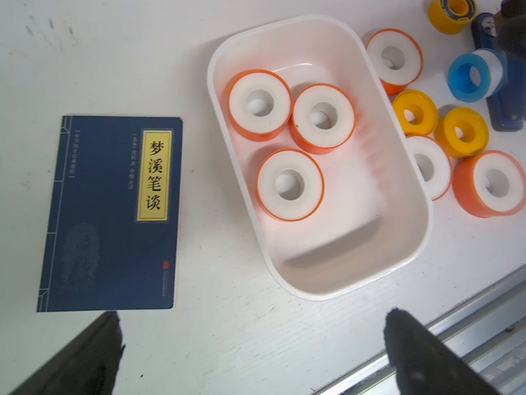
Answer with one object name: which is farther from the gripper's fingertips, the orange-rimmed roll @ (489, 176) or the navy booklet?
orange-rimmed roll
To end up at the orange-rimmed roll, should the yellow label be nudged left or right?
right
